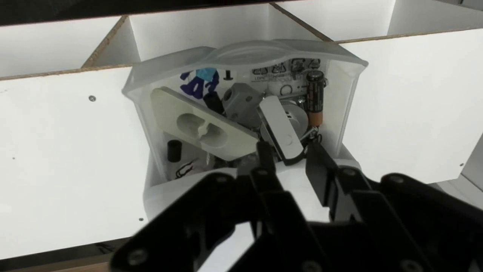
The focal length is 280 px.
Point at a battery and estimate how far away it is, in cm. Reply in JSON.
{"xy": [314, 74], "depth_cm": 21.9}
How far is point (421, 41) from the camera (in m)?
0.364
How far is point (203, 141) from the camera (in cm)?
22.4
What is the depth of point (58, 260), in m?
0.652
